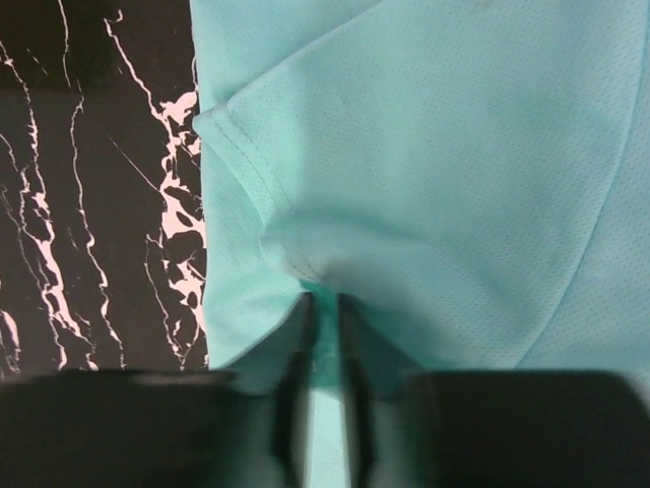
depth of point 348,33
I'd estimate 12.3 cm.
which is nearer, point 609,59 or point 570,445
Point 570,445 is closer.
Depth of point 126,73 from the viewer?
17.0 cm or so.
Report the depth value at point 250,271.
16.2 cm from the camera.
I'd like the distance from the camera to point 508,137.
Looks like 11.4 cm.
